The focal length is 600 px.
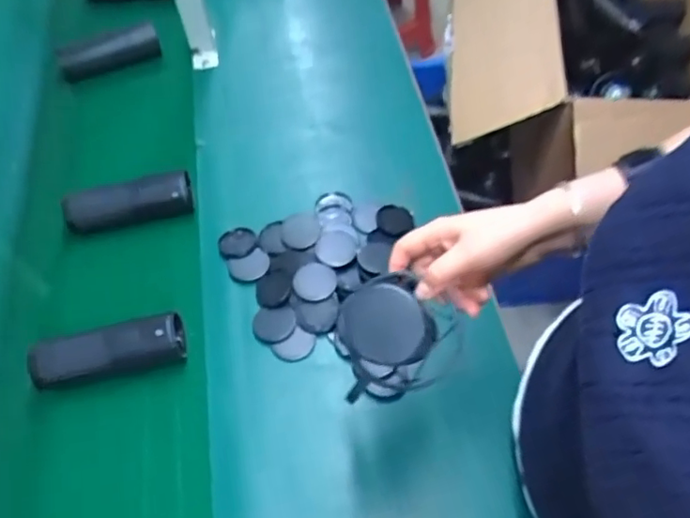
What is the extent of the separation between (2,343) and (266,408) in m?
0.94

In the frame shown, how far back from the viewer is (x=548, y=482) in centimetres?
52.6

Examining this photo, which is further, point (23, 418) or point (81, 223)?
point (81, 223)

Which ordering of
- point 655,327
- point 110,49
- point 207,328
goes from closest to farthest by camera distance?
point 655,327 → point 207,328 → point 110,49

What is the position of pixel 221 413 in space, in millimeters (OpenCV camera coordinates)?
(-140, 174, 675)

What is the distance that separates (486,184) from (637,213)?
1.12 metres

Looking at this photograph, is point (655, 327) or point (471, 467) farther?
point (471, 467)

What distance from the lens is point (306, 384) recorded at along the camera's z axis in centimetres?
68.2

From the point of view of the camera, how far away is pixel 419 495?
0.66m

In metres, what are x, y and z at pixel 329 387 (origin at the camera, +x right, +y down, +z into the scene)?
(-0.018, 0.147, 0.687)

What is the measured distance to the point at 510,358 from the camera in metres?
0.70

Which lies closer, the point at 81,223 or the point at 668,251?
the point at 668,251

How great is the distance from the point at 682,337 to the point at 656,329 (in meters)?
0.01

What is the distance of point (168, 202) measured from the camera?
0.80 meters

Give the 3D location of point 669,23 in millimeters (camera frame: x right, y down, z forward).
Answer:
(763, -553, 1407)

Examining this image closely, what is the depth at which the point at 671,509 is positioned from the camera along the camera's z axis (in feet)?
0.78

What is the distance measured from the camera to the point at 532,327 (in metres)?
1.13

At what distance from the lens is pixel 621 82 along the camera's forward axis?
1331mm

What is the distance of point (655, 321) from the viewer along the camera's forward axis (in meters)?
0.28

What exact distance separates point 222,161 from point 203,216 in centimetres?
11.0

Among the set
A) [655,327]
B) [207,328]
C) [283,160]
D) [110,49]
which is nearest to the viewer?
[655,327]

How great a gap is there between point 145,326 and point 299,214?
9.74 inches

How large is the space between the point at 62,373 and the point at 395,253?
0.40m
